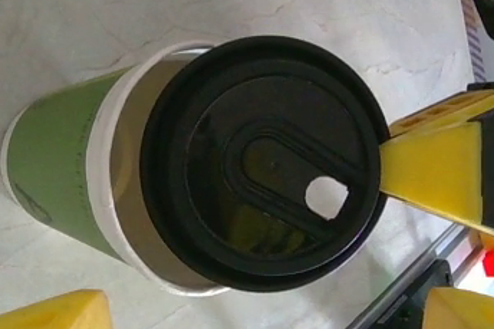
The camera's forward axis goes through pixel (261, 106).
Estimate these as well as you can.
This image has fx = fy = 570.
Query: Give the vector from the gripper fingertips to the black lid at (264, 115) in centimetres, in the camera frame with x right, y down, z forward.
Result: [0.0, -3.2, 9.2]
